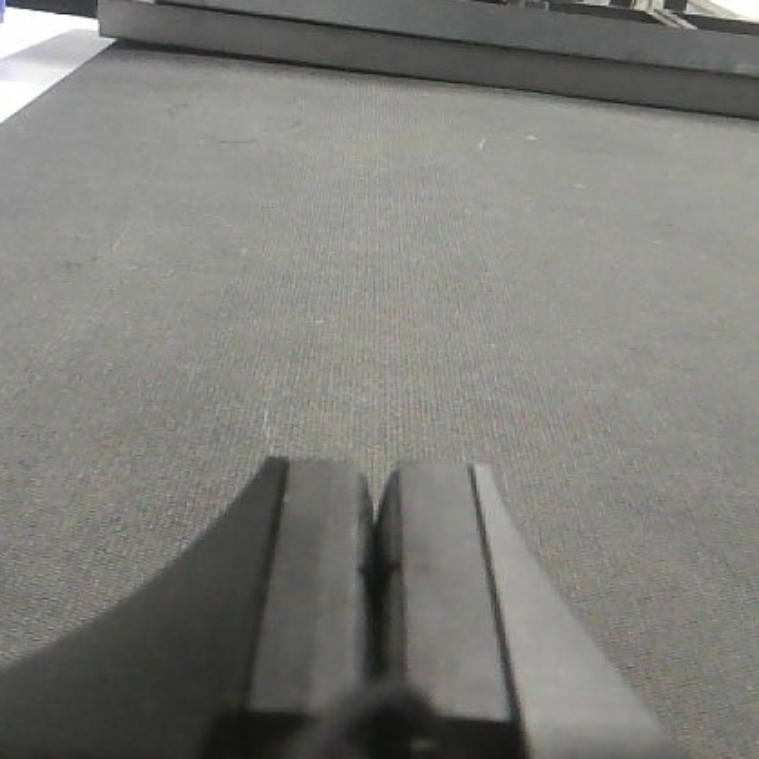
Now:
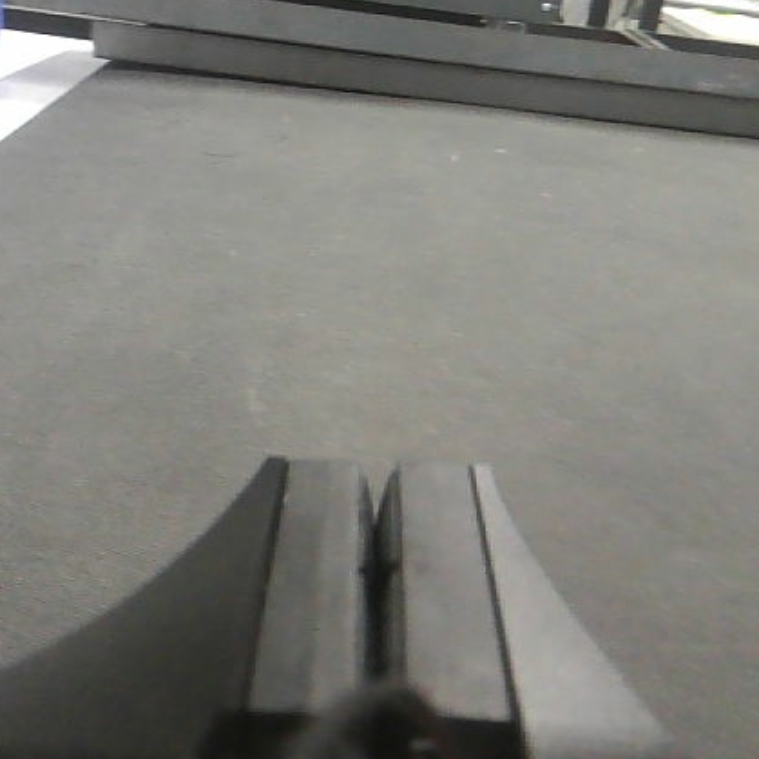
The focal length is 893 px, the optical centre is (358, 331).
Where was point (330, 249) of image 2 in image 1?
[349, 245]
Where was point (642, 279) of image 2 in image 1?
[688, 281]
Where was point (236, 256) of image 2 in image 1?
[247, 254]
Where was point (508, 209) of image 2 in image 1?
[539, 201]
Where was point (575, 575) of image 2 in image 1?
[638, 642]
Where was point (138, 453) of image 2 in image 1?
[134, 489]
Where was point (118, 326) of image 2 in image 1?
[117, 335]
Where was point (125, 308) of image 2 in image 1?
[126, 314]
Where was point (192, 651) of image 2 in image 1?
on the gripper
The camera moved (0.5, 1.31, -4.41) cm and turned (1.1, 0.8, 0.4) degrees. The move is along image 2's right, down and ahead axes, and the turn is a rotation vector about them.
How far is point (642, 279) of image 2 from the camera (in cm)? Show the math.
In image 1: (688, 281)
Lens distortion: small
Without the rotation = (688, 281) rotated by (-1.1, -0.8, -0.4) degrees = (673, 296)
Shift in x = 673 - 642 = 31 px
Pixels from centre = 673 - 358 = 315 px
Depth = (focal length × move right - pixels from centre × move ahead) / shift = (893 × 0.5 - 315 × (-4.41)) / 31 = (446.5 - (-1389.15)) / 31 = 1835.65 / 31 = 59.2 cm
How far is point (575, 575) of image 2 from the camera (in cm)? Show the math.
In image 1: (638, 642)
Lens distortion: small
Without the rotation = (638, 642) rotated by (-1.1, -0.8, -0.4) degrees = (628, 658)
Shift in y = 658 - 575 = 83 px
Pixels from centre = 658 - 331 = 327 px
Depth = (focal length × move down - pixels from centre × move ahead) / shift = (893 × 1.31 - 327 × (-4.41)) / 83 = (1169.83 - (-1442.07)) / 83 = 2611.9 / 83 = 31.5 cm
